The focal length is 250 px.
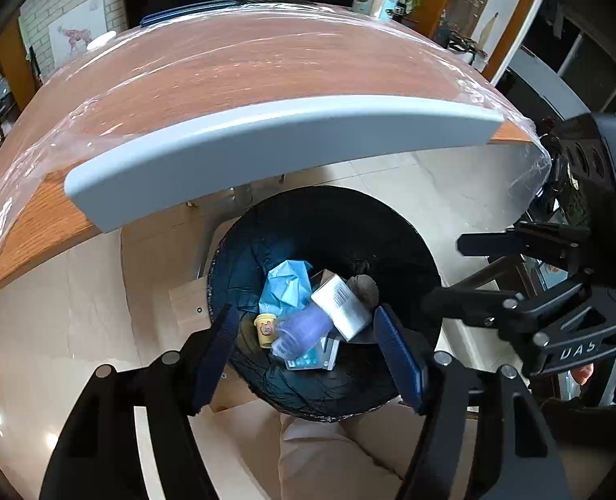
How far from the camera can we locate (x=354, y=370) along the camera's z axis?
0.971 ft

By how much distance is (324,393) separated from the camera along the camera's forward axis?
0.23 meters

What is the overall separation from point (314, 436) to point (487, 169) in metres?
1.66

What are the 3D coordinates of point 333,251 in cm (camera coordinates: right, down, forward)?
(3.5, 0.2, 34.3)

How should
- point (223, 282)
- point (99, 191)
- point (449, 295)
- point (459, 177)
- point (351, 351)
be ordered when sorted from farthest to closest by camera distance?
point (459, 177)
point (351, 351)
point (223, 282)
point (449, 295)
point (99, 191)

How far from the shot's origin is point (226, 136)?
83mm

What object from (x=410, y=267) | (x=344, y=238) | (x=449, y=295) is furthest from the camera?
(x=344, y=238)

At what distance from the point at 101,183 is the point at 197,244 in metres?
0.86

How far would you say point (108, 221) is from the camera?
8.6cm

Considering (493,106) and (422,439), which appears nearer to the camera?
(422,439)

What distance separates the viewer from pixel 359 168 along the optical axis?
1198mm

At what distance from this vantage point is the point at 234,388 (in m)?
0.37

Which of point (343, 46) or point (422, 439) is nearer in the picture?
point (422, 439)

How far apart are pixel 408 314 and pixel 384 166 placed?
1130 mm

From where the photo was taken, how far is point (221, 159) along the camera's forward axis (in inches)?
3.63

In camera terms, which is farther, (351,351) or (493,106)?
(351,351)

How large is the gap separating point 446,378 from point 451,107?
15.1 cm

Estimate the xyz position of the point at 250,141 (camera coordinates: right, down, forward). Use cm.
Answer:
(-2.3, -4.3, 9.1)

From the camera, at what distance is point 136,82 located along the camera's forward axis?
0.12 m

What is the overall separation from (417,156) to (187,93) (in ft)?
4.78

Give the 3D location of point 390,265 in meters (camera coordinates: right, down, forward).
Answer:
(0.105, 0.019, 0.303)

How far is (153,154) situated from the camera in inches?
2.91

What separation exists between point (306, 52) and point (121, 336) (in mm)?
969
